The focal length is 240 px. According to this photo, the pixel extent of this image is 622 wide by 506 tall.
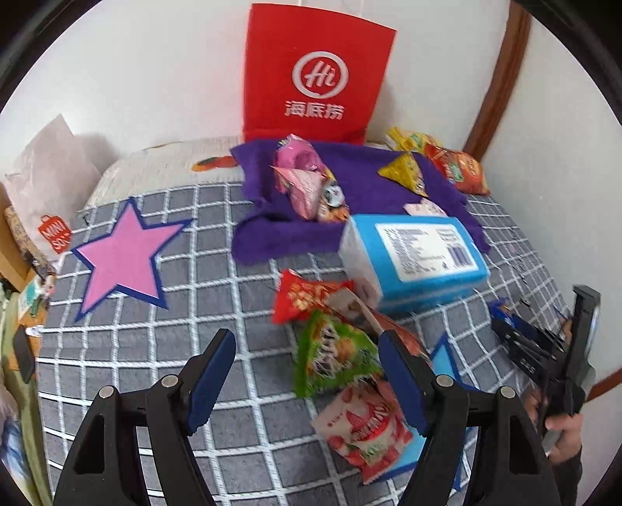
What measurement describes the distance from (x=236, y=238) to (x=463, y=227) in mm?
262

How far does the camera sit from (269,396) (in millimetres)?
168

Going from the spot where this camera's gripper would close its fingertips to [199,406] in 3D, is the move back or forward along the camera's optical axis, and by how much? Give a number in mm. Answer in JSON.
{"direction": "back", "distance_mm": 65}

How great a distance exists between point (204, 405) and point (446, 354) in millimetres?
234

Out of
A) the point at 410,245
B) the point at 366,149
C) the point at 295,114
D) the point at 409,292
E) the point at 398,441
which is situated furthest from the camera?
the point at 366,149

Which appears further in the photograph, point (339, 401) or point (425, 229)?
point (425, 229)

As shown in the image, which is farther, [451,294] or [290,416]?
[451,294]

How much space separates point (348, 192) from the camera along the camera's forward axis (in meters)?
0.33

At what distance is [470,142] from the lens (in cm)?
55.6

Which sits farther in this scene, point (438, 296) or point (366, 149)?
point (366, 149)

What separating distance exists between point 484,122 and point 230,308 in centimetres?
83.4

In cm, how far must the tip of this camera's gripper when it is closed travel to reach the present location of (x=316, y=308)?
6.2

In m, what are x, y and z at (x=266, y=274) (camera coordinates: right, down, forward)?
(-0.040, 0.004, 0.235)

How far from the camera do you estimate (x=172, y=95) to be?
12.05 inches

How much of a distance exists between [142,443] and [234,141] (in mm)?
482

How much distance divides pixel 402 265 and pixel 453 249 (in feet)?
0.26

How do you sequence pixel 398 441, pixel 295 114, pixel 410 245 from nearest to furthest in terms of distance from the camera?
1. pixel 398 441
2. pixel 410 245
3. pixel 295 114

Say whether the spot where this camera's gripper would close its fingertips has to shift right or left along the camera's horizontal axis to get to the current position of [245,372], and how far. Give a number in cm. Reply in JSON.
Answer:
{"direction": "left", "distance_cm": 4.9}

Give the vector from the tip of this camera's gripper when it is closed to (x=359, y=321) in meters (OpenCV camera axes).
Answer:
(0.041, 0.005, 0.048)

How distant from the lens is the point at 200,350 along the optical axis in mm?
179

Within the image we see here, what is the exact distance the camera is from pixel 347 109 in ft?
1.09

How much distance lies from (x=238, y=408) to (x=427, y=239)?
23.0 cm

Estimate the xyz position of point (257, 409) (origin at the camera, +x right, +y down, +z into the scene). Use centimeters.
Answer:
(-3.8, 10.8, 16.0)

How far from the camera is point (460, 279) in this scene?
202 millimetres

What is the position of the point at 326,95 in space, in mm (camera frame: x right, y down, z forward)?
(31, -277, 304)

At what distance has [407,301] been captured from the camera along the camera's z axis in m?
0.20

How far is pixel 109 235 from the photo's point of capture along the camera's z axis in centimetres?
22.8
